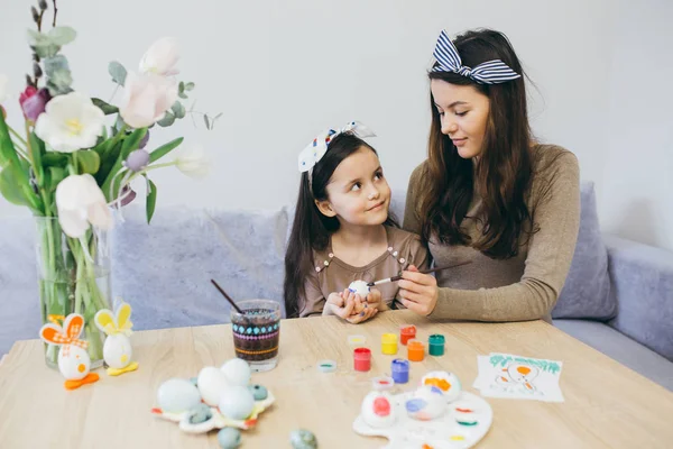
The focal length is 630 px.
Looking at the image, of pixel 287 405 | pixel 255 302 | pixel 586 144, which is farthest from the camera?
pixel 586 144

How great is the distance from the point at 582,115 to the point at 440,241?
1.24m

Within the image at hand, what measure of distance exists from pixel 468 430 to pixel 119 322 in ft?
2.03

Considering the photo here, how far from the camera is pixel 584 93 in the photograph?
2578mm

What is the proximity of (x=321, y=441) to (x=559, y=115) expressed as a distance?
2.10 m

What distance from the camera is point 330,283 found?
173 centimetres

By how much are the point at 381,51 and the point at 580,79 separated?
87 cm

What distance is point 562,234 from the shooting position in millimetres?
1489

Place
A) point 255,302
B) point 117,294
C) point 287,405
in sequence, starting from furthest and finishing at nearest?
point 117,294 → point 255,302 → point 287,405

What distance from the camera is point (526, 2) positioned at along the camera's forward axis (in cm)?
243

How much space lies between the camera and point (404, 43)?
233 centimetres

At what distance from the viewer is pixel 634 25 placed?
2.48 meters

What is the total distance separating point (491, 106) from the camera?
60.7 inches

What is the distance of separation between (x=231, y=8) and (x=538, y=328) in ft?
4.85

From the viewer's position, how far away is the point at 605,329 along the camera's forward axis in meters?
2.18

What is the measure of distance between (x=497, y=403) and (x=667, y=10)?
77.6 inches

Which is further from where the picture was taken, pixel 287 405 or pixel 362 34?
pixel 362 34

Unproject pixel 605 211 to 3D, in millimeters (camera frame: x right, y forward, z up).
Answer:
(1149, 2682, 55)

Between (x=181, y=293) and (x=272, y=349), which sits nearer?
(x=272, y=349)

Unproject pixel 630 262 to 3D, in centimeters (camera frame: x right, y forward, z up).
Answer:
(101, 215, -13)

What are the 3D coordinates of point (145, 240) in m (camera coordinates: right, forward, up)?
(-0.57, 1.88, -0.05)

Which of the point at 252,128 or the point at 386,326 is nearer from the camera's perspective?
the point at 386,326

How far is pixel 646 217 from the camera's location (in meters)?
2.42
